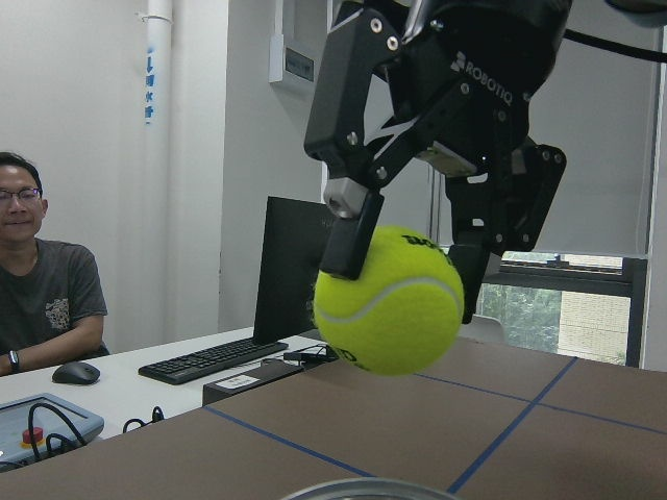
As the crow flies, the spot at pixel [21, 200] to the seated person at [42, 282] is 0.28 meters.
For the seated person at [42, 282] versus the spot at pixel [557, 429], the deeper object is the seated person at [42, 282].
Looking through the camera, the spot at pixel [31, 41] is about 2.22 meters away.
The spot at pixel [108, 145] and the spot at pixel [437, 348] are 2.70 meters apart.
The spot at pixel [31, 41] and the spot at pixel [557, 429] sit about 2.59 meters from each other.
